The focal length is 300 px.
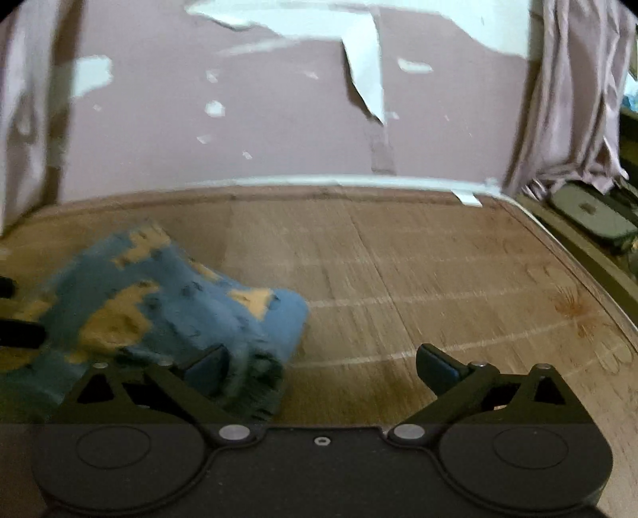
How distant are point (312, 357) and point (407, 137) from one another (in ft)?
1.42

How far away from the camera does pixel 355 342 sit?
211 millimetres

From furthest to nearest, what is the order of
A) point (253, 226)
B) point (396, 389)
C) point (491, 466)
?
point (253, 226) > point (396, 389) > point (491, 466)

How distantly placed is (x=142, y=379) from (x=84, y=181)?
53.7cm

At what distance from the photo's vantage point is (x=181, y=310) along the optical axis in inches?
6.61

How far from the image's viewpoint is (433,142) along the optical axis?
0.48m

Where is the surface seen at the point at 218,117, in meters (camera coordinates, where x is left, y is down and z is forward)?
(0.166, -0.247, 0.400)

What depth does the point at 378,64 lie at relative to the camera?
1.259 ft

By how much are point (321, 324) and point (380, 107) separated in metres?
0.39

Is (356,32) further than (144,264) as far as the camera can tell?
Yes

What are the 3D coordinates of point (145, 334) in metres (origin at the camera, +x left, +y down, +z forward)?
(0.106, 0.036, 0.152)

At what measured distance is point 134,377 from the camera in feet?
0.24

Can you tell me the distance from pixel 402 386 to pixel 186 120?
0.47m

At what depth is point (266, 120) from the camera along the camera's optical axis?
419 mm

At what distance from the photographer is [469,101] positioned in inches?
17.26

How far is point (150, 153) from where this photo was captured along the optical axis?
1.330 ft

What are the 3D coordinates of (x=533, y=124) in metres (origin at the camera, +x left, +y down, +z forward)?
(-0.416, -0.299, 0.426)

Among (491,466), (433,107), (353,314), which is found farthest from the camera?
(433,107)

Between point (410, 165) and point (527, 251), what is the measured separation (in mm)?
258

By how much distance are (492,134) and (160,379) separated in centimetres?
64.4

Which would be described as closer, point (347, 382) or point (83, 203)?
point (347, 382)

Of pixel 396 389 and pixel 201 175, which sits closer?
pixel 396 389

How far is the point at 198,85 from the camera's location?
1.192 feet
